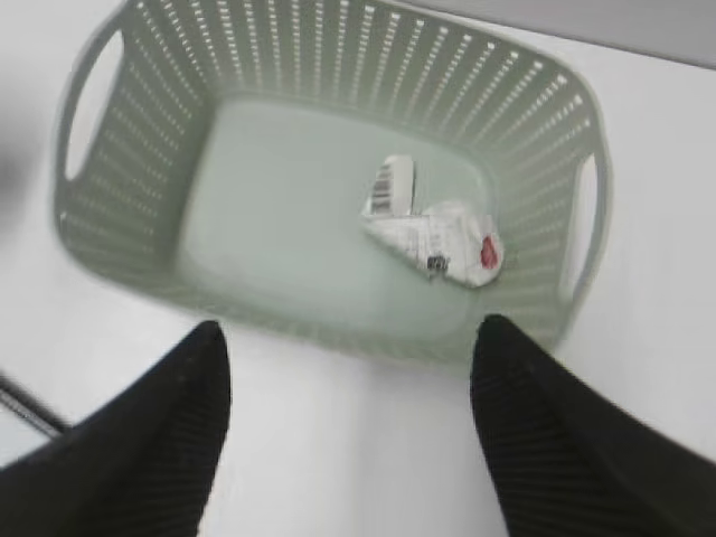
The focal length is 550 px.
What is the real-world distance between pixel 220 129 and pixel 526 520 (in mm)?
256

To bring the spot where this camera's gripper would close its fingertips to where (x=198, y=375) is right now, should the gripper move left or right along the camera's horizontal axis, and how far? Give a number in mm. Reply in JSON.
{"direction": "left", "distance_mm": 27}

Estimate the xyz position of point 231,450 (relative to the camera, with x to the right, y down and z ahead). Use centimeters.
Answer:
(-6.3, 10.0, 27.1)

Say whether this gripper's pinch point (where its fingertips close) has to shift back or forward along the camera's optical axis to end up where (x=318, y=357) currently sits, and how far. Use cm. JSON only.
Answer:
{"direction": "forward", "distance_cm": 16.1}

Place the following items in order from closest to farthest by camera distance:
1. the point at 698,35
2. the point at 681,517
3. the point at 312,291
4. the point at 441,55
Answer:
the point at 681,517
the point at 441,55
the point at 312,291
the point at 698,35

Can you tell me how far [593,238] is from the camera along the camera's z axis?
306 millimetres

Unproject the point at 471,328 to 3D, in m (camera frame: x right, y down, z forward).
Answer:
(0.058, 0.043, 0.288)

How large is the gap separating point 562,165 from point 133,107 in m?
0.200

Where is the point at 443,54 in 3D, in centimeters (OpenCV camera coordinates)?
(3.8, -8.8, 25.2)

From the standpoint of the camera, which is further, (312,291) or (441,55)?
(312,291)

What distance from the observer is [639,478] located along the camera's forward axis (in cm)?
6.5

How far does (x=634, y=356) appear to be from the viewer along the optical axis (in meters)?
0.298

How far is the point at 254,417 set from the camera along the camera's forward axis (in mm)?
274

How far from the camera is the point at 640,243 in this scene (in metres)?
0.308

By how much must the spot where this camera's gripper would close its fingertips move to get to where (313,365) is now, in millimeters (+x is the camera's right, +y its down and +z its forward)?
(-23, 35, 160)

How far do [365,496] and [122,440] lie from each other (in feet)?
0.737

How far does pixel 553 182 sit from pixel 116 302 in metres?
0.222

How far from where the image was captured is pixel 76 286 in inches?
10.85

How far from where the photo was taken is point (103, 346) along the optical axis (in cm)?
27.3

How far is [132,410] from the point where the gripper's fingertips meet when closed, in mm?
51

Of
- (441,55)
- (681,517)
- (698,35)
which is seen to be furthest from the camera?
(698,35)

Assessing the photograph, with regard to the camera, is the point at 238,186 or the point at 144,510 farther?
the point at 238,186

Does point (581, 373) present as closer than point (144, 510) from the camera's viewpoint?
No

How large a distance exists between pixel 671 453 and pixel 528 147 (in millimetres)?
224

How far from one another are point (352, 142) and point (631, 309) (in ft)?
0.582

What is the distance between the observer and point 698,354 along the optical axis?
30.1 centimetres

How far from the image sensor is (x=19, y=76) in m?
0.289
